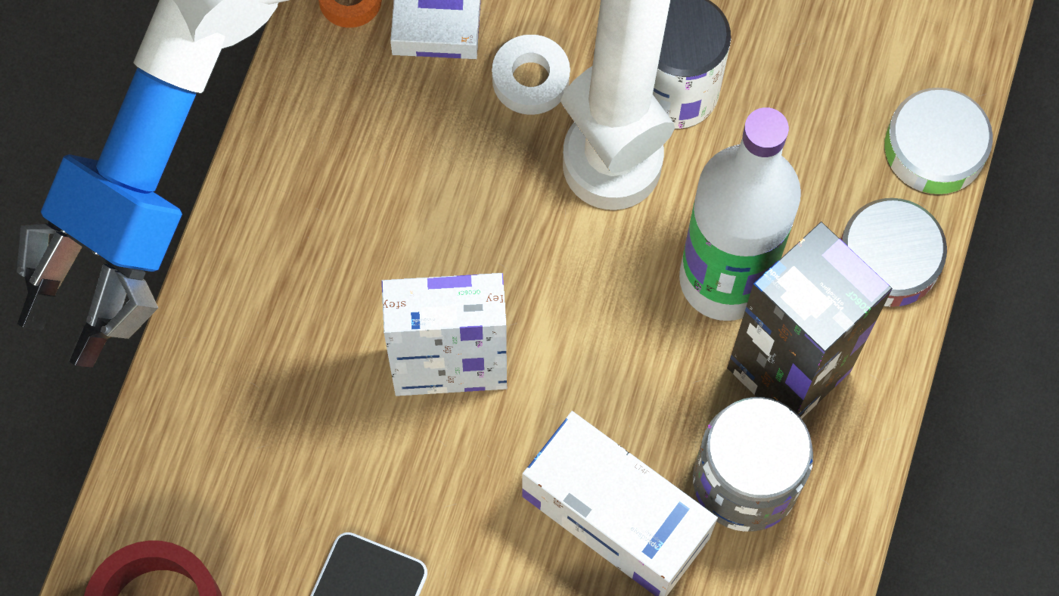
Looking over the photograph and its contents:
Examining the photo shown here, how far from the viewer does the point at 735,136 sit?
1.782 m

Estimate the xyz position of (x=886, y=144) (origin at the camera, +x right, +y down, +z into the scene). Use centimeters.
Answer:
(29.7, -12.8, 176.7)

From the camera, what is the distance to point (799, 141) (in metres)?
1.781

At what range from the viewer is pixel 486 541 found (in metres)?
1.665

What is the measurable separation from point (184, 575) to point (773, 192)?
54.8 cm

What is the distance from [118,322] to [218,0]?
219 mm

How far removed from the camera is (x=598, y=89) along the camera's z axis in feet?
5.251

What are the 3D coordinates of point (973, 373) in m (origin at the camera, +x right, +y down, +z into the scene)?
(0.511, 0.087, 2.438)

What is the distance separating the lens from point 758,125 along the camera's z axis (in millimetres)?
1456

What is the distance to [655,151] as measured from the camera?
169.3cm

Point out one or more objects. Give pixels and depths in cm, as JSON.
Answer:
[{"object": "box", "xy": [617, 505], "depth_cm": 160.0}]

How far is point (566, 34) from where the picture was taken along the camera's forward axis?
5.945ft

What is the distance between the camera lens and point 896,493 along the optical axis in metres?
1.680

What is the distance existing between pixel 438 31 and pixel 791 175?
0.381m

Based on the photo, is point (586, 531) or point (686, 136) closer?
point (586, 531)

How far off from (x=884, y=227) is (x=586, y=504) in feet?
1.133

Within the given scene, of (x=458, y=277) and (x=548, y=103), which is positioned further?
(x=548, y=103)

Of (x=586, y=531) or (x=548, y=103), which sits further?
(x=548, y=103)
